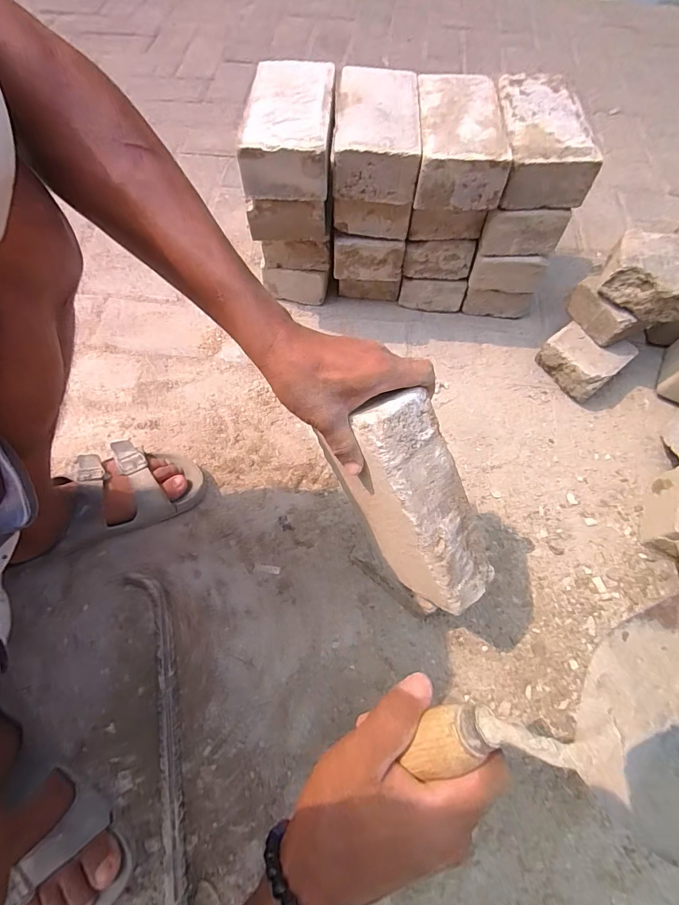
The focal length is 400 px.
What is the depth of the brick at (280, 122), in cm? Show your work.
Edge pixels: (289, 60), (280, 200)
Physical span ≈ 18.2 cm
Span in pixels = sqrt((289 - 280)^2 + (200 - 60)^2) = 140 px
Depth = focal length * physical span / span in pixels = 400 * 18.2 / 140 = 52.0 cm
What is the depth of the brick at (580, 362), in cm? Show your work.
Edge pixels: (569, 397), (629, 342)
Physical span ≈ 13.0 cm
Span in pixels = sqrt((629 - 569)^2 + (397 - 342)^2) = 81 px
Depth = focal length * physical span / span in pixels = 400 * 13.0 / 81 = 64.2 cm
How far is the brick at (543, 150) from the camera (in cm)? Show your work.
Edge pixels: (549, 75), (549, 209)
Physical span ≈ 17.9 cm
Span in pixels = 209 - 75 = 134 px
Depth = focal length * physical span / span in pixels = 400 * 17.9 / 134 = 53.4 cm
